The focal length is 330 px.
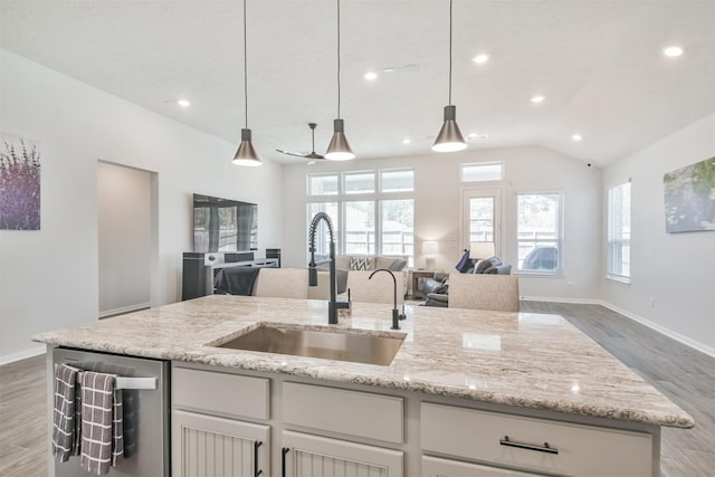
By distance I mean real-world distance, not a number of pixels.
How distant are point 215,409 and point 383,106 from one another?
4.32 m

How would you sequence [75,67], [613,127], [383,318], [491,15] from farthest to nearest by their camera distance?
[613,127]
[75,67]
[491,15]
[383,318]

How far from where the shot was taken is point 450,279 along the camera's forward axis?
219 centimetres

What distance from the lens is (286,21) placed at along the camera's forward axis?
2.79m

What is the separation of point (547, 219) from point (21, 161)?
26.0 ft

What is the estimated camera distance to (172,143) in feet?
17.0

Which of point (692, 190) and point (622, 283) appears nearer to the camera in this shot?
point (692, 190)

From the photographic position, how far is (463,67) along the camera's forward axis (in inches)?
140

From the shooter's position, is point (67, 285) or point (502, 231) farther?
point (502, 231)

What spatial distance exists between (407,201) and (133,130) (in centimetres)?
519

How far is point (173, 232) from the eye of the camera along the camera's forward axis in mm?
5156

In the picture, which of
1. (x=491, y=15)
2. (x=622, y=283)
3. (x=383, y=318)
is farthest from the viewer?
(x=622, y=283)

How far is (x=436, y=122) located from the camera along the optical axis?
5.25 metres

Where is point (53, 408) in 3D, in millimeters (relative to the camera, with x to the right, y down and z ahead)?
(-1274, 711, 1396)

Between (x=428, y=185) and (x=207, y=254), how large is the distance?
15.3ft

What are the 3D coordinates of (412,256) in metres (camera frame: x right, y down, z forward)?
(1.24, 0.40, 7.48)

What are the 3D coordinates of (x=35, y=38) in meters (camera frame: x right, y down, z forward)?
(-2.96, -1.84, 3.07)

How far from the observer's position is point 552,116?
16.4 feet

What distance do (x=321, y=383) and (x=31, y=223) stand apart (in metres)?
4.07

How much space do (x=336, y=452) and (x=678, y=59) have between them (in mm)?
4271

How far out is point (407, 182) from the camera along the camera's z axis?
7.58 metres

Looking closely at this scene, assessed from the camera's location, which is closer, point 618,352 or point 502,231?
point 618,352

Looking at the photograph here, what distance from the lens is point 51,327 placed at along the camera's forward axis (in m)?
3.65
